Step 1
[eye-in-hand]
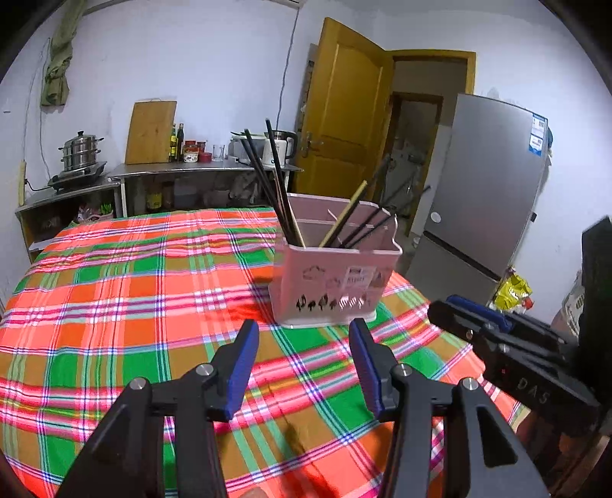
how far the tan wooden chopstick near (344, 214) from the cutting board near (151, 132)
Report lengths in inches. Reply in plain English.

Roughly 60.4 inches.

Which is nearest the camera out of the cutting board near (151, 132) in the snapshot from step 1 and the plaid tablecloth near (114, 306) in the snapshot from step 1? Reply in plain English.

Closer: the plaid tablecloth

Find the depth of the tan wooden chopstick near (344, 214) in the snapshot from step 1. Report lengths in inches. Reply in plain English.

10.4 inches.

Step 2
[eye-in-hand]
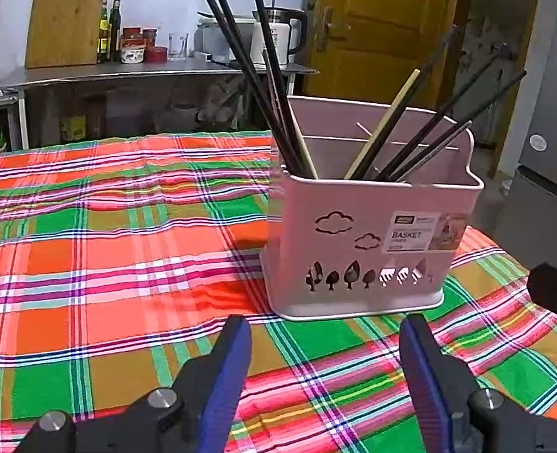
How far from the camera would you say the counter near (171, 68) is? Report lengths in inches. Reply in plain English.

I'd estimate 48.8 inches.

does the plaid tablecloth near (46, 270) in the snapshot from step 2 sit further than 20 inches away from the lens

no

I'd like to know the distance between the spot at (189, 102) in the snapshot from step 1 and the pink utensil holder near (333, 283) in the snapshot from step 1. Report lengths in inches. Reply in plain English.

Estimated: 64.6 inches.

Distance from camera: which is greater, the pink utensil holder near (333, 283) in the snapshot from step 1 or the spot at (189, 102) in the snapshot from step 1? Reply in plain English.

It's the spot at (189, 102) in the snapshot from step 1.

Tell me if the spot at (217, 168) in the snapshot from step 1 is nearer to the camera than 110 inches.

yes

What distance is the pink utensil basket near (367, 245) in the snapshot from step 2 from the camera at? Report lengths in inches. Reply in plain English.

I'd estimate 10.0 inches.

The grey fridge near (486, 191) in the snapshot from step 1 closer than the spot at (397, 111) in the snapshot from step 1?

yes

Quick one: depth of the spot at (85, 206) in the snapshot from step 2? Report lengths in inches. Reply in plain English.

Looks like 14.5 inches.

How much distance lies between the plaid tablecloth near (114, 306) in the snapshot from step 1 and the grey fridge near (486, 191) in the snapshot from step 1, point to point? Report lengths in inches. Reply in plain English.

About 48.4 inches, straight-line.

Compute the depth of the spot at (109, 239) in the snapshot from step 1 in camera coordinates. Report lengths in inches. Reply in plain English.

Roughly 15.2 inches.

